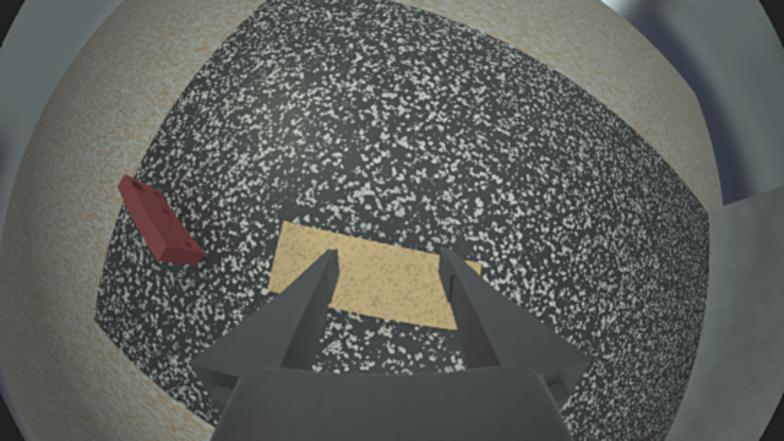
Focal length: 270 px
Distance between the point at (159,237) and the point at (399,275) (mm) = 305
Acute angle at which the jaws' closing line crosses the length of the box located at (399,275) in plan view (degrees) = 12
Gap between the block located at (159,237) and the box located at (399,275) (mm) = 146
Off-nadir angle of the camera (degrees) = 13
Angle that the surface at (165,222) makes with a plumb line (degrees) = 0
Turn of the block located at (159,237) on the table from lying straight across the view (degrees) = 39
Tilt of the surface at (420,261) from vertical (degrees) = 90
